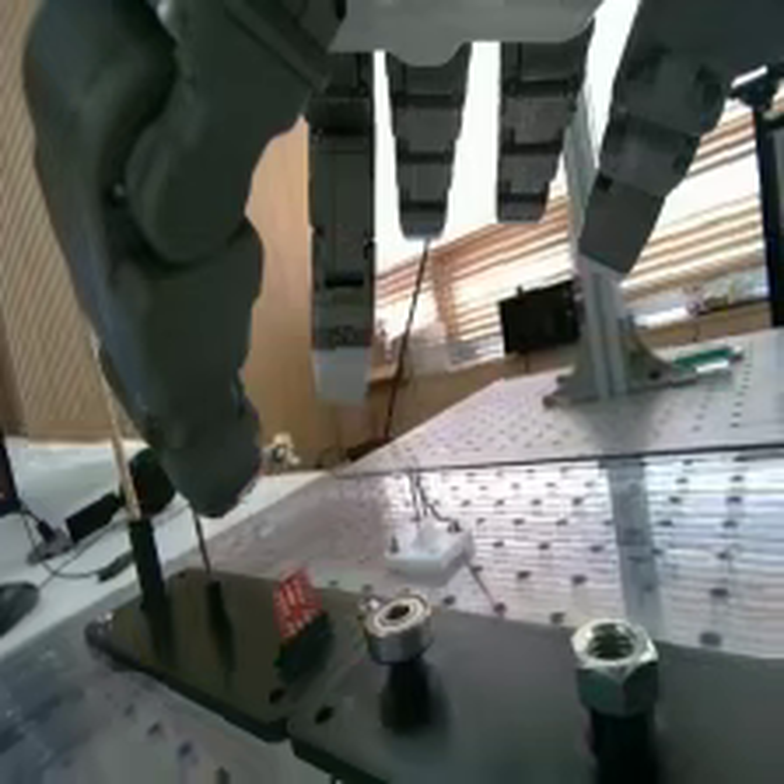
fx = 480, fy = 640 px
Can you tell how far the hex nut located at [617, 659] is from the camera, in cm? Roughly 11.9 centimeters.
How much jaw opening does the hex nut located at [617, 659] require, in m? Roughly 0.017 meters.
